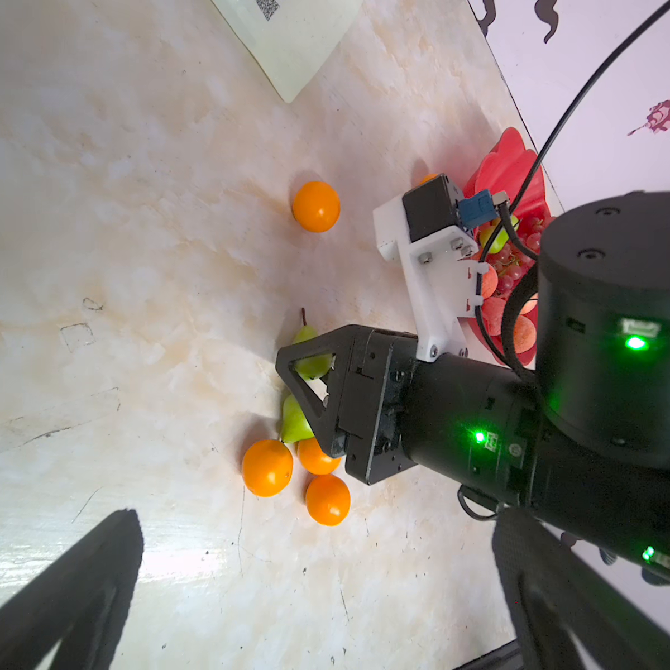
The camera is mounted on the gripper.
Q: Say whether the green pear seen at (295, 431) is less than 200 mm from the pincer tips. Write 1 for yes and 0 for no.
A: 1
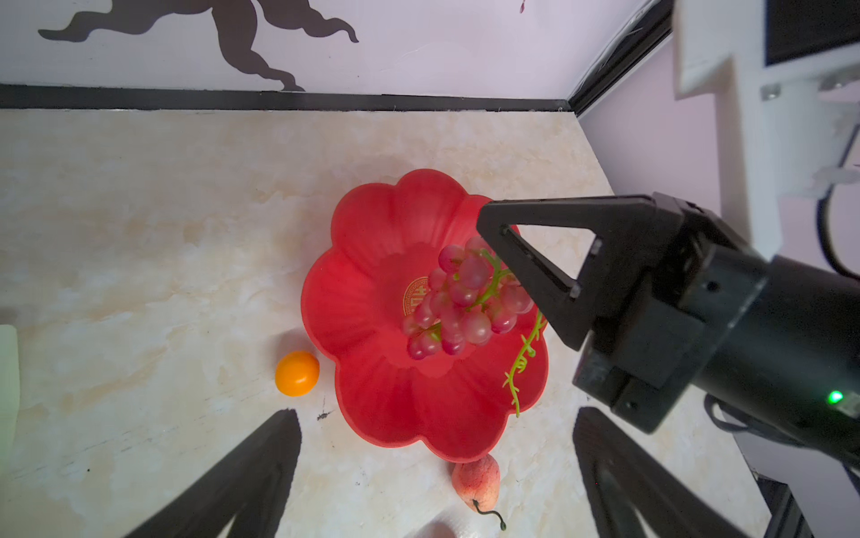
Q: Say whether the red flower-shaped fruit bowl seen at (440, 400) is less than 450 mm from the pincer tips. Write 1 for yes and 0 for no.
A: 1
